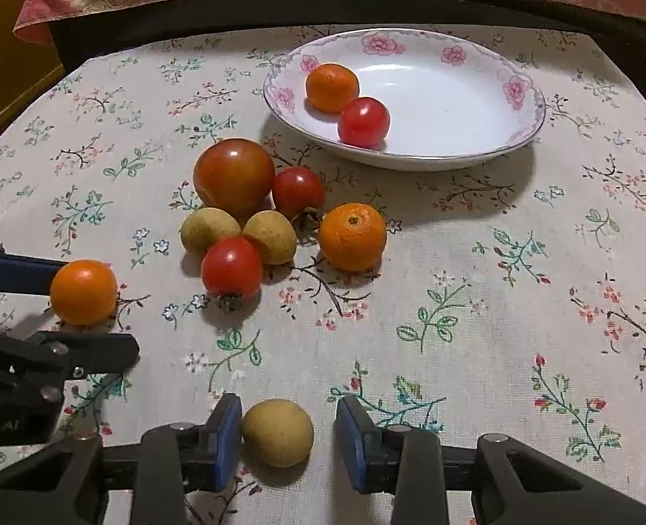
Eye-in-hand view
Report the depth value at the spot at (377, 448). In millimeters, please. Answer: Approximately 99 millimeters
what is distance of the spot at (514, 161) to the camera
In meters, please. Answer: Approximately 0.27 meters
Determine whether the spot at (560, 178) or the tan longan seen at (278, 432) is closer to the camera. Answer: The tan longan seen at (278, 432)
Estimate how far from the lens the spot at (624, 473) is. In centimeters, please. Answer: Approximately 14 centimeters
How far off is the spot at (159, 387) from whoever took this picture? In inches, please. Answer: Approximately 7 inches
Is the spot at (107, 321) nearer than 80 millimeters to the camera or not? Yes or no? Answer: No
